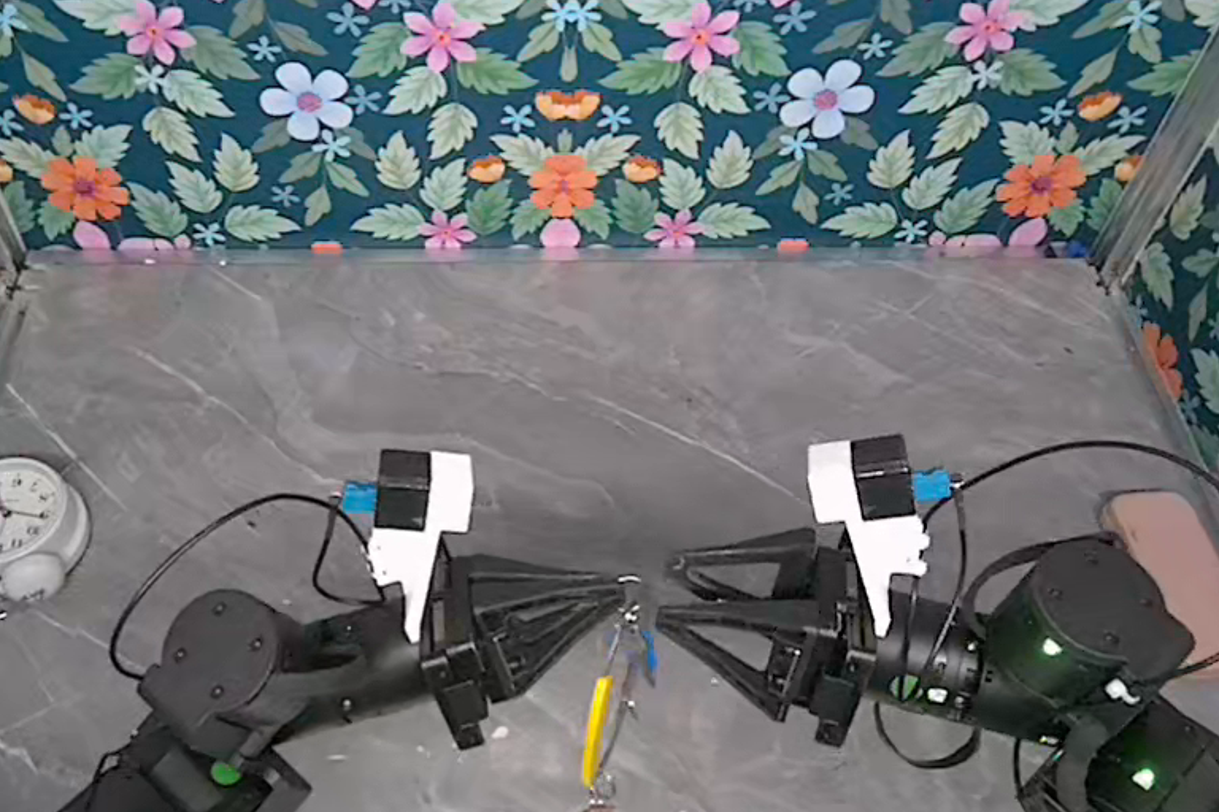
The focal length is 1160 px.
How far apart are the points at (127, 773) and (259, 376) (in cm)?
59.7
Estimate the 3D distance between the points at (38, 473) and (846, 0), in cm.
82.6
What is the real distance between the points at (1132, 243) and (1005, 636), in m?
0.847
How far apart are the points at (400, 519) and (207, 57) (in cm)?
67.5
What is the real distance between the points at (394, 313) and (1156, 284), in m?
0.793
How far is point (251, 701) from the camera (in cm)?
53.5
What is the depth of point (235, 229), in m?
1.243
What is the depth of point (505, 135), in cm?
115.6
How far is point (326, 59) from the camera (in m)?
1.085
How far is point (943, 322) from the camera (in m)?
1.181
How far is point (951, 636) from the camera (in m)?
0.572
